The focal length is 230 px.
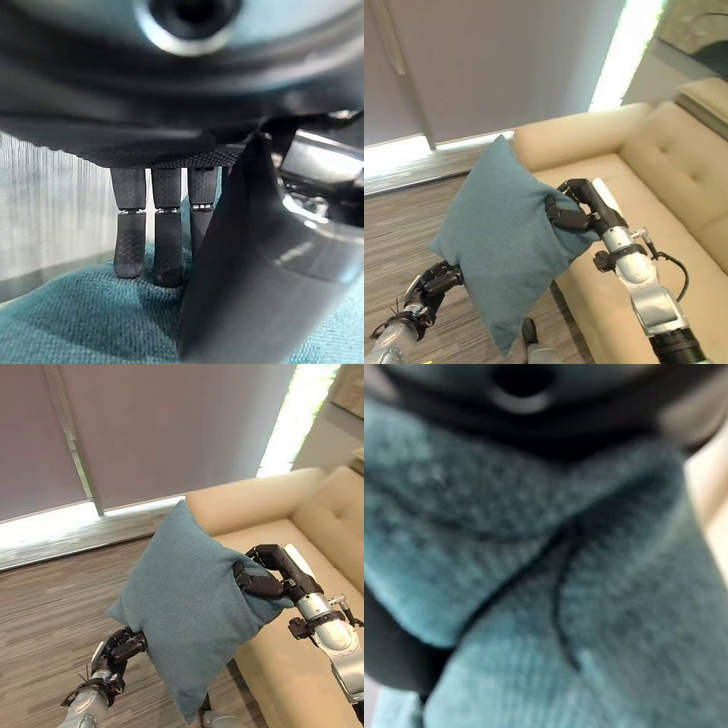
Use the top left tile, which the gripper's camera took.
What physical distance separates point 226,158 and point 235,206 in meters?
0.033

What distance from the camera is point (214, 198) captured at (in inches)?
5.23

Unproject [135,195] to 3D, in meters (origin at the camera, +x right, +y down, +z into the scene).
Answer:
(-0.026, 0.008, 0.131)

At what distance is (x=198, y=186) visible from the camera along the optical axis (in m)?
0.129

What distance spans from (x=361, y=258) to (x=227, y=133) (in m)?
0.044

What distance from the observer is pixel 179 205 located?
0.134 metres

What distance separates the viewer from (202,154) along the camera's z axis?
3.37 inches

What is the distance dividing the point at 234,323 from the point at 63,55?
80 millimetres

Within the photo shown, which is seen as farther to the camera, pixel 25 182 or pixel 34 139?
pixel 25 182

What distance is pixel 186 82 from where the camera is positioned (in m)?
0.052

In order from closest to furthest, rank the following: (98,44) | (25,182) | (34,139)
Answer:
(98,44)
(34,139)
(25,182)

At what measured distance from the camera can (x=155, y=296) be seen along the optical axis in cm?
10.0

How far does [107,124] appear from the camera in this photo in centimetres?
6.1

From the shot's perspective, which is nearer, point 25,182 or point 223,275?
point 223,275

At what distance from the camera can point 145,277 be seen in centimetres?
11.1

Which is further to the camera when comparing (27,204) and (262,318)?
(27,204)

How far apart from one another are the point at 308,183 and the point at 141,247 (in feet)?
0.293

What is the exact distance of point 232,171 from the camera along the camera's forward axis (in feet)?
0.222

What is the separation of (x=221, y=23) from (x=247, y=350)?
0.085 meters

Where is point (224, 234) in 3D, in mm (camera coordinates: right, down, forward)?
(13, 16, 67)

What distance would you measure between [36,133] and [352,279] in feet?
0.286

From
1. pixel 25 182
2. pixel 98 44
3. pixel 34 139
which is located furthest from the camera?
pixel 25 182

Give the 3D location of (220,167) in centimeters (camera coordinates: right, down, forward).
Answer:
(2.2, -0.8, 12.9)
